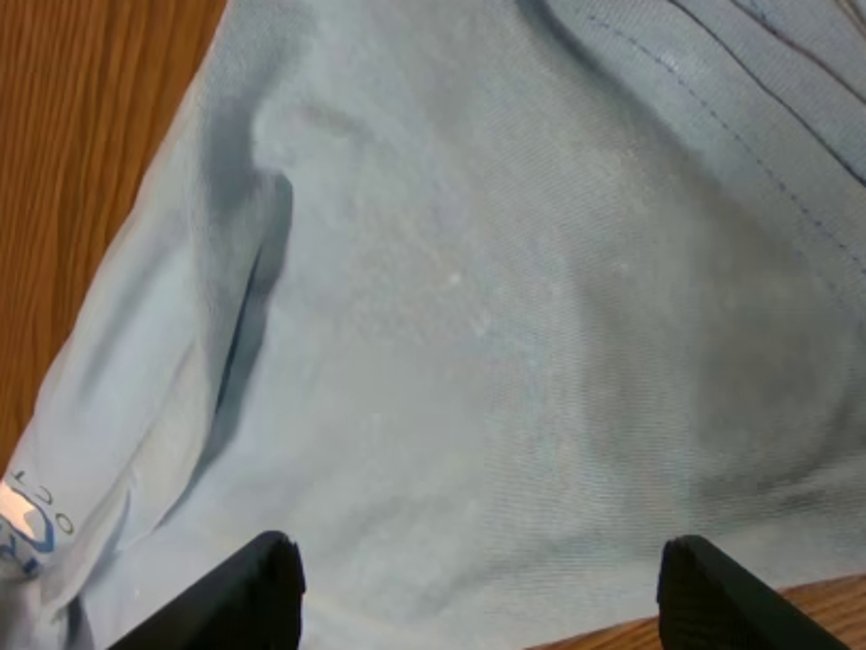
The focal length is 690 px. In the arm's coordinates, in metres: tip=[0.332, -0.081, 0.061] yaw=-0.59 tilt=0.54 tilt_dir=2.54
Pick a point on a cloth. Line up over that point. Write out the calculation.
Cloth: at (596, 273)
Spot straight below the gripper: (647, 364)
Gap right in the image ~ -0.013 m
Gap up in the image ~ 0.018 m
Image right, in the arm's axes = (cos(yaw), sin(yaw)) = (cos(-0.59), sin(-0.59)) = (0.831, -0.556)
Image up, in the arm's axes = (-sin(yaw), cos(yaw)) = (0.556, 0.831)
Move = gap right * image right + gap up * image up = -0.013 * (0.831, -0.556) + 0.018 * (0.556, 0.831) = (-0.001, 0.022) m
New position = tip + move = (0.332, -0.081) + (-0.001, 0.022) = (0.331, -0.059) m
Length of the move = sqrt((-0.001)**2 + 0.022**2) = 0.022 m
Lined up before moving (within 0.02 m)? 0.022 >= 0.02, so no
